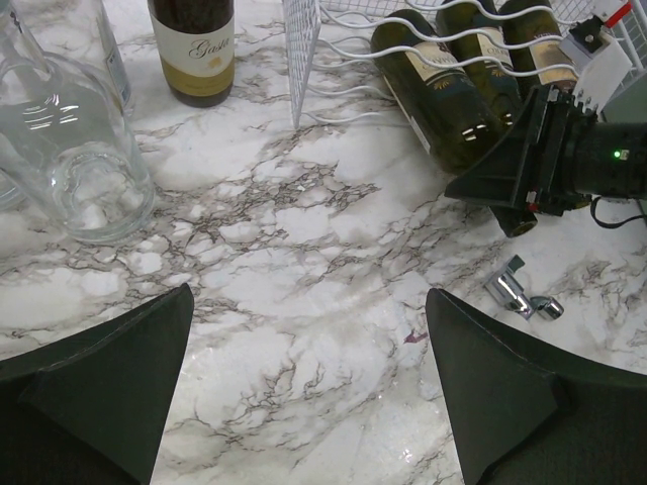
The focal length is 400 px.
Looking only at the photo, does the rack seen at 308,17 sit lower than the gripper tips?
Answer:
No
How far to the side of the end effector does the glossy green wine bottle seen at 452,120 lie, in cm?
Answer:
13.0 cm to the right
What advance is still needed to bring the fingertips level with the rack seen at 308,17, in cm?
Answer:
30.2 cm
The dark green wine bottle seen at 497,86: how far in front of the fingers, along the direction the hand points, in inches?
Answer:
13.6 in
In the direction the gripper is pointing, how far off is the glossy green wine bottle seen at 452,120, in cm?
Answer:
26.1 cm
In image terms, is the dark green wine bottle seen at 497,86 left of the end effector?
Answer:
No
